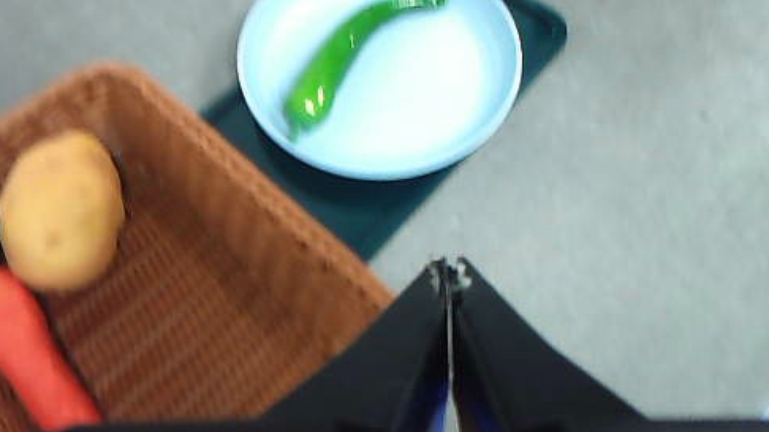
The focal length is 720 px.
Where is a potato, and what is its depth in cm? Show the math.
Position in the image: (60, 214)
Endpoints: (46, 140), (76, 289)
Span in the image = √((76 - 46)² + (289 - 140)²) = 152 px
True span ≈ 8.8 cm
Depth = focal length × true span / span in the image = 720 × 8.8 / 152 = 41.7 cm
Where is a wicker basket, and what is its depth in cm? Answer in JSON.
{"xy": [228, 295], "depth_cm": 43.1}
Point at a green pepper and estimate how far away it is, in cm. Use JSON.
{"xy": [309, 100], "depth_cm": 49.0}
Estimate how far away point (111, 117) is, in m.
0.464
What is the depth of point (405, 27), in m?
0.560
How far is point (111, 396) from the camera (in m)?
0.394
